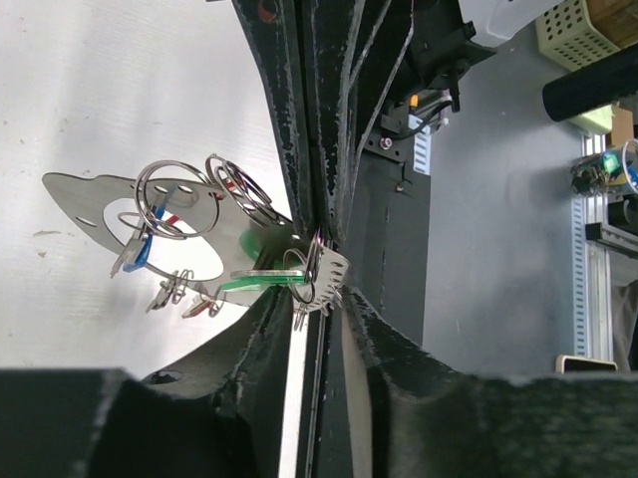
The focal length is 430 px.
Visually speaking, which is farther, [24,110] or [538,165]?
[538,165]

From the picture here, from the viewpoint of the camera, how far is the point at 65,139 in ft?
1.10

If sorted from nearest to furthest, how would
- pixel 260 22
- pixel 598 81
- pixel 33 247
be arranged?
pixel 260 22 < pixel 33 247 < pixel 598 81

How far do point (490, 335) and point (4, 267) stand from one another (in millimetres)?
539

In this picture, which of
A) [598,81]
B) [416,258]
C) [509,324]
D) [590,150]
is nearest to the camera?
[416,258]

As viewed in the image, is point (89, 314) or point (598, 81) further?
point (598, 81)

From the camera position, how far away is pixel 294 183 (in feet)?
0.36

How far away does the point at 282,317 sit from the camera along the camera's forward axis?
128 millimetres

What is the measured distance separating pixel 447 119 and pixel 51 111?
1.495 ft

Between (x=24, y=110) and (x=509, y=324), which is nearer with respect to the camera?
(x=24, y=110)

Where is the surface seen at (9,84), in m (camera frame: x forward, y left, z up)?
(0.321, 0.231, 0.116)

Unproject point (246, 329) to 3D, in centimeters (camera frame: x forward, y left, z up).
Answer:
(10.2, 1.7, -2.1)

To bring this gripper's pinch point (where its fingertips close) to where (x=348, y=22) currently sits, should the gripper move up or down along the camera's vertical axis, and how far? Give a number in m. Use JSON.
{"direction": "up", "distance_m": 0.066}

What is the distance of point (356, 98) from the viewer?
0.13m

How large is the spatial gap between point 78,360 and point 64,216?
110 millimetres

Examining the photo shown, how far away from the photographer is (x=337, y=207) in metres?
0.11

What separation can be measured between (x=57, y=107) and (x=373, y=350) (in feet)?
1.15

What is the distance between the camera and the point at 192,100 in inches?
15.51

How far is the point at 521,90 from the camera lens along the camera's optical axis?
27.11 inches

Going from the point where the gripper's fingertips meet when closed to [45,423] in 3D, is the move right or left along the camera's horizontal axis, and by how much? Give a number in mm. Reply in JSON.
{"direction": "left", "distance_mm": 19}

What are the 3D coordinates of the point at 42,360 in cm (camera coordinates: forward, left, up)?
(31.0, 20.0, -8.8)

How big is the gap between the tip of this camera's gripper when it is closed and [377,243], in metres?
0.35

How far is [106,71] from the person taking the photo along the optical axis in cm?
35.8

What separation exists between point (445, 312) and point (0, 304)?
1.471ft

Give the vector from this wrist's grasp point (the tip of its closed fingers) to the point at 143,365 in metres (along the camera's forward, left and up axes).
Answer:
(0.195, 0.139, -0.082)

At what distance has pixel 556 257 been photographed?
0.68 m

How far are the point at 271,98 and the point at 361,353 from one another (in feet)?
0.20
